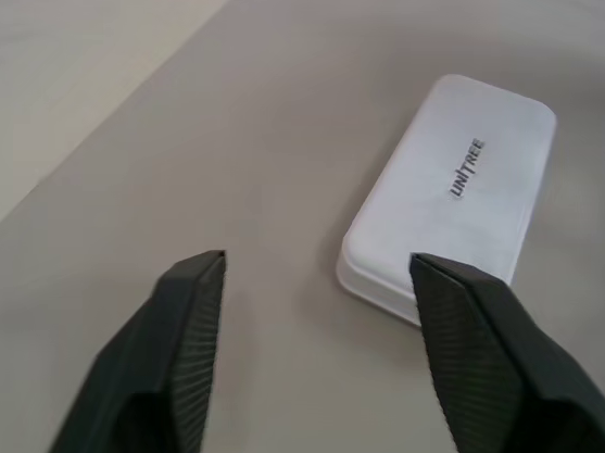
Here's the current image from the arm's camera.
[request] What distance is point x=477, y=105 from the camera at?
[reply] 22 cm.
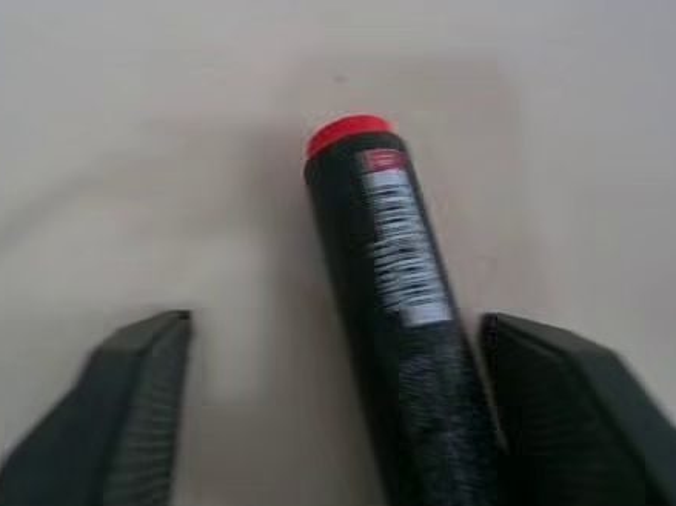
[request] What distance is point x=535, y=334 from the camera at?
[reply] 9 cm.
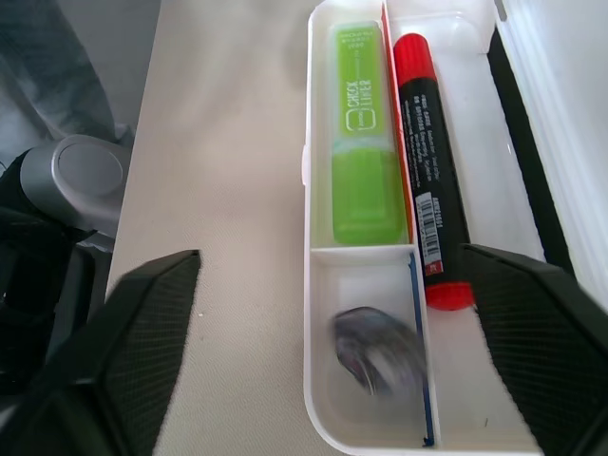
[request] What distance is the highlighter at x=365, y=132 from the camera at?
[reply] 16 cm.
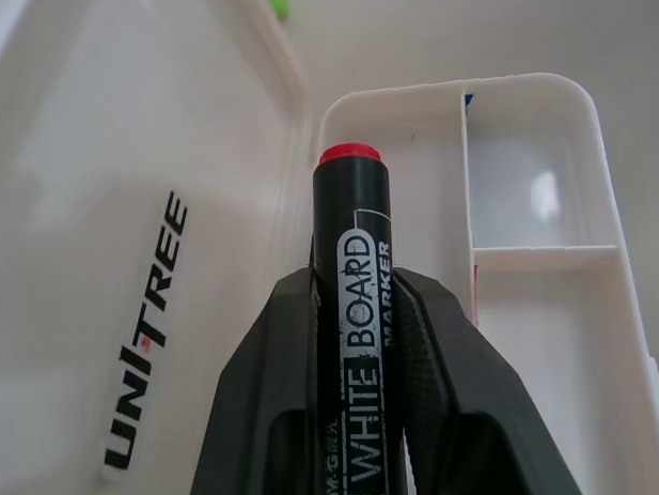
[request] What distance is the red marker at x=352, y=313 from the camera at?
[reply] 8 cm.
